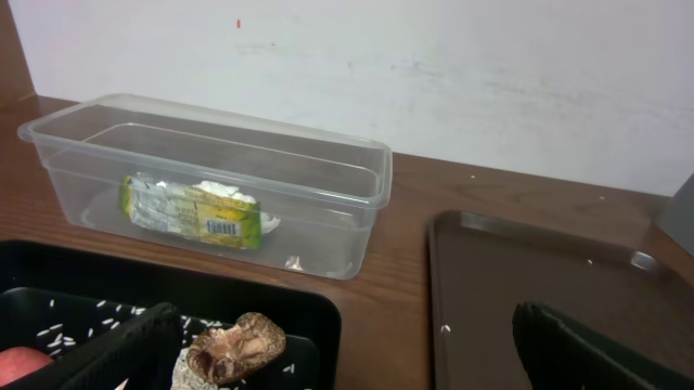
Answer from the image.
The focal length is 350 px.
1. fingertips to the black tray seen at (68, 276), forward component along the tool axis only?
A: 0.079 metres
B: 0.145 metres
B
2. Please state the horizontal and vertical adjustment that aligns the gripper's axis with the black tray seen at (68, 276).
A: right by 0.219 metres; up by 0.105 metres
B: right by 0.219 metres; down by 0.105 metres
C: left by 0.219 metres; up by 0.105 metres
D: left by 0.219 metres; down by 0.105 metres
D
